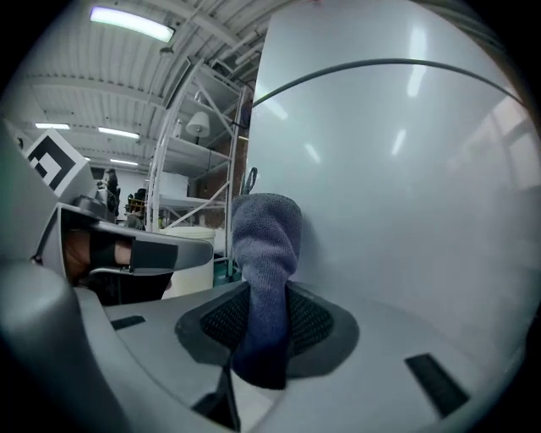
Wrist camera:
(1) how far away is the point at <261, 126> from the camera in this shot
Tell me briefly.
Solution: The depth of the point at <261, 126> is 6.5 inches.
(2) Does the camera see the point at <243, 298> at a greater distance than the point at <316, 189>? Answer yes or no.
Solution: No.
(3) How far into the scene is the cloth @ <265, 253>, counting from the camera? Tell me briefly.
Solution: The distance between the lens and the cloth @ <265, 253> is 3.7 inches.
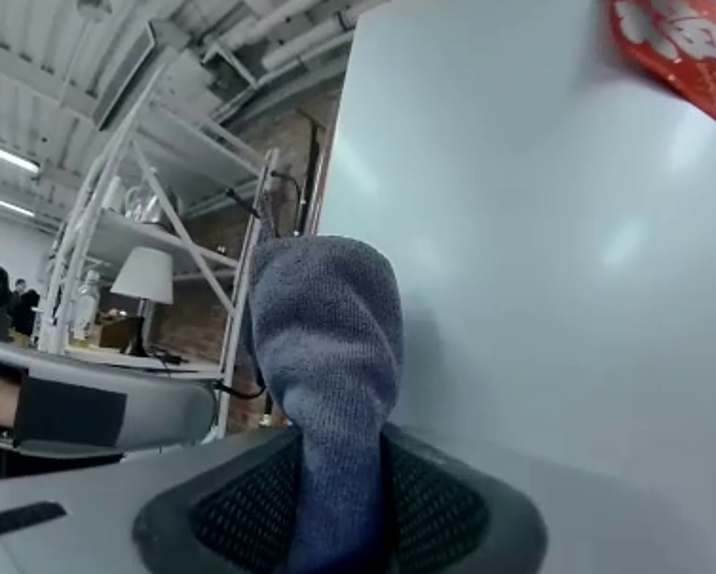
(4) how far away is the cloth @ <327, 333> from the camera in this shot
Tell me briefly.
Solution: The depth of the cloth @ <327, 333> is 4.0 inches.
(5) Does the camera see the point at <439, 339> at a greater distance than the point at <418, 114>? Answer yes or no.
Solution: No.
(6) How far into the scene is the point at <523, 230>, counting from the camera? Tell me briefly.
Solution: The distance between the lens and the point at <523, 230> is 5.0 inches.
